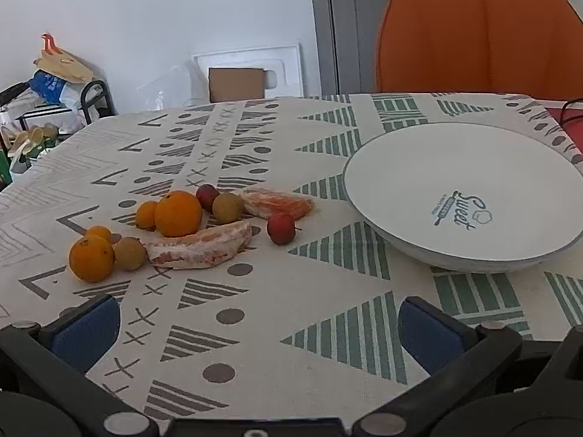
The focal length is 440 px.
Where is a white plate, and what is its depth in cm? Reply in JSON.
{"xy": [460, 196], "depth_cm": 34.5}
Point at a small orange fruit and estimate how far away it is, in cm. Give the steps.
Location: (180, 210)
Edges: (155, 213), (202, 213)
Apparent size = 202 − 155 = 47 px
Actual size ≈ 3.9 cm
Distance = focal length × actual size / apparent size = 440 × 3.9 / 47 = 36.5 cm
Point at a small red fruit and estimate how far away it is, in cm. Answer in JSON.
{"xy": [280, 225], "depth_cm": 33.0}
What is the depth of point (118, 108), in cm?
200.0
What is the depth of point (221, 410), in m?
0.218
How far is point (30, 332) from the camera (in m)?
0.085
